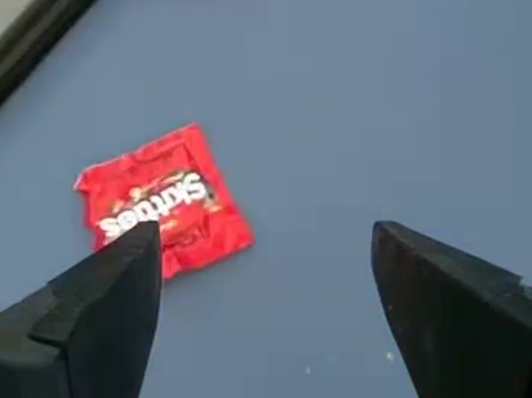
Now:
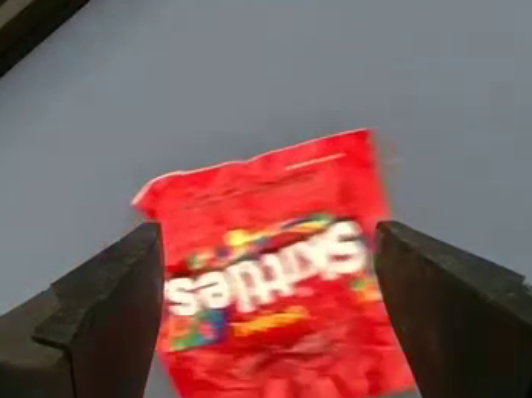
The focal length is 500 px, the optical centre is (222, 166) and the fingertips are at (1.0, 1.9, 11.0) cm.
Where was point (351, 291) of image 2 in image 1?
[202, 207]
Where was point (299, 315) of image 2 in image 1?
[174, 223]
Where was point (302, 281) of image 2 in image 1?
[174, 207]
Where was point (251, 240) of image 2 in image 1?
[143, 191]
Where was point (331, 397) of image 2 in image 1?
[199, 261]
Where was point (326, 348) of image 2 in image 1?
[192, 237]
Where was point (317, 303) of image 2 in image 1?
[184, 216]
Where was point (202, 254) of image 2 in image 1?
[118, 203]
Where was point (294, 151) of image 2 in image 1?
[159, 143]
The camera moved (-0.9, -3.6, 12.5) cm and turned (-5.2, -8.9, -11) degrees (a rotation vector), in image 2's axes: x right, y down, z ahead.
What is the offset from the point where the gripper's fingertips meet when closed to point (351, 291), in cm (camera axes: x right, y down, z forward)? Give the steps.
In image 1: (202, 207)
Lens distortion: small
With the camera's turn undone = (202, 207) rotated by (5.2, 8.9, 11) degrees = (276, 165)
Disparity in y = 165 − 291 = -126 px
Pixels from centre = 165 − 166 = -1 px
Depth = (focal length × move down − pixels from centre × move ahead) / disparity = (500 × (-3.6) − (-1) × 12.5) / (-126) = (-1800 − (-12.5)) / (-126) = -1787.5 / (-126) = 14.2 cm
Right of the camera = (x − centre x) × depth / focal length = (351 − 222) × 14.2 / 500 = 3.7 cm
Down from the camera = (y − centre y) × depth / focal length = (291 − 166) × 14.2 / 500 = 3.5 cm
From the fingertips = (right, down, depth) − fingertips = (3.7, 3.5, 14.2) − (1.0, 1.9, 11.0) = (2.7, 1.6, 3.2) cm
Is that point where the fingertips would close? no
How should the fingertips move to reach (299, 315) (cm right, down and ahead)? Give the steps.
In image 1: (174, 223)
Lens distortion: small
With the camera's turn undone = (174, 223) rotated by (5.2, 8.9, 11) degrees = (246, 175)
Disparity in y = 175 − 315 = -140 px
Pixels from centre = 175 − 166 = 9 px
Depth = (focal length × move down − pixels from centre × move ahead) / disparity = (500 × (-3.6) − 9 × 12.5) / (-140) = (-1800 − 112.5) / (-140) = -1912.5 / (-140) = 13.7 cm
Right of the camera = (x − centre x) × depth / focal length = (299 − 222) × 13.7 / 500 = 2.1 cm
Down from the camera = (y − centre y) × depth / focal length = (315 − 166) × 13.7 / 500 = 4.1 cm
From the fingertips = (right, down, depth) − fingertips = (2.1, 4.1, 13.7) − (1.0, 1.9, 11.0) = (1.1, 2.2, 2.7) cm
Is that point where the fingertips would close? no
